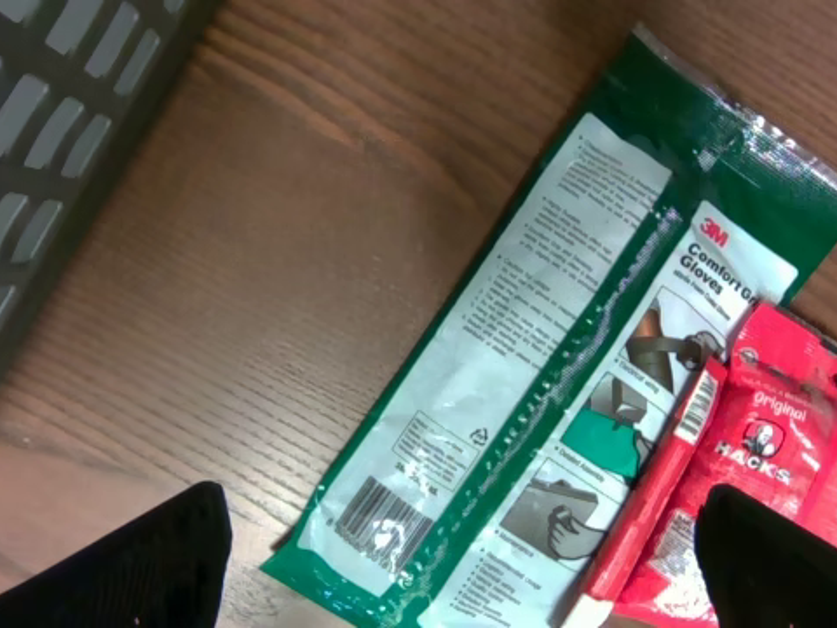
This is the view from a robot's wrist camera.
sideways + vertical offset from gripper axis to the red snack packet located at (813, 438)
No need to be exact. 16 centimetres right / 9 centimetres down
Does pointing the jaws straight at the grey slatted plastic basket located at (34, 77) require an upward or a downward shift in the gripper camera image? up
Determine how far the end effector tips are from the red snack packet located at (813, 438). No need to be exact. 22 centimetres
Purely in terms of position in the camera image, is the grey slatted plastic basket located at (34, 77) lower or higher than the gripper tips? higher
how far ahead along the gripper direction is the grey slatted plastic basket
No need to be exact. 10 centimetres
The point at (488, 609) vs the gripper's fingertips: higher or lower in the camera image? lower
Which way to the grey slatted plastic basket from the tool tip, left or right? left
